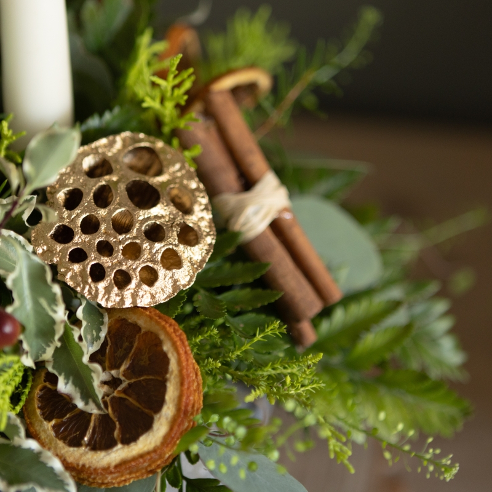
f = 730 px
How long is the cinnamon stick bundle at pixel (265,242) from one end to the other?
~3.4 in.
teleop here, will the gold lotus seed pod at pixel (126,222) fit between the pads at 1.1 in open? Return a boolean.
False
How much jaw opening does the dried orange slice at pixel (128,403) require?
~2.0 in.
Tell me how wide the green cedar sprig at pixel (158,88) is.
~1.1 in.
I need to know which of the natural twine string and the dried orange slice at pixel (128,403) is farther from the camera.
The natural twine string.
